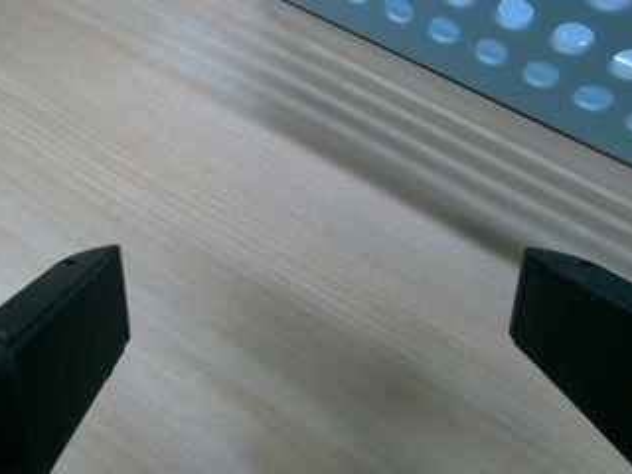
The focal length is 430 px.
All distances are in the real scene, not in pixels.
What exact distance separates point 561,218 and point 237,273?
10.3cm

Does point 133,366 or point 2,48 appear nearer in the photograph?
point 133,366

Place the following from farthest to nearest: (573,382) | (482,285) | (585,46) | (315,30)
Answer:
(315,30), (482,285), (585,46), (573,382)

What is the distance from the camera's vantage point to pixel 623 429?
0.234ft

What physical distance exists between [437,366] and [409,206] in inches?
1.96

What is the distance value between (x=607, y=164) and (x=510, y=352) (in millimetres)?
68

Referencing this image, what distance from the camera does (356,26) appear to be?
149 millimetres

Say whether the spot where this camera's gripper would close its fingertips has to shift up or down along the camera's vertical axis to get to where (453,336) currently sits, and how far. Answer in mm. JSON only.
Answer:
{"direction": "down", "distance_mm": 23}

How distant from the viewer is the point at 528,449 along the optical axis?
0.125m

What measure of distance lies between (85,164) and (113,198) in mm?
17

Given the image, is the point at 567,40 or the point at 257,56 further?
the point at 257,56

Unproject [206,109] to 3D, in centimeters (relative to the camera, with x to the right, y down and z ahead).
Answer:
(-3.9, -4.5, 15.0)

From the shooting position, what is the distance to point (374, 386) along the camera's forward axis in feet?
0.422

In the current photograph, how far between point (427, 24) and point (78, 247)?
0.132 m

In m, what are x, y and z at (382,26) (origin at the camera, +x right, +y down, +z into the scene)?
(0.021, -0.069, 0.142)

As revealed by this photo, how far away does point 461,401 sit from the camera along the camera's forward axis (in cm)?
12.8

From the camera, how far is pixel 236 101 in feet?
0.493

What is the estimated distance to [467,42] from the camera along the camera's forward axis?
12.9cm

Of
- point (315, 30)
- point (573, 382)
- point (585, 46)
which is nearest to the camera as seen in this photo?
point (573, 382)

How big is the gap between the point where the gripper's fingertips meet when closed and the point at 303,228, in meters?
0.029

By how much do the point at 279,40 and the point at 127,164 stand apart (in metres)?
0.071

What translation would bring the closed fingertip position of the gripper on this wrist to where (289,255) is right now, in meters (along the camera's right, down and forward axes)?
(-0.008, 0.000, 0.025)

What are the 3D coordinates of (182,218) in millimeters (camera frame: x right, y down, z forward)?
(-45, -6, 141)

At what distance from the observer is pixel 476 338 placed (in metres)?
0.132

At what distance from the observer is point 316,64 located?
0.153 m

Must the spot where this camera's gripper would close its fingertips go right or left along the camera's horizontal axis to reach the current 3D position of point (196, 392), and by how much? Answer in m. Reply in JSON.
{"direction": "left", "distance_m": 0.036}
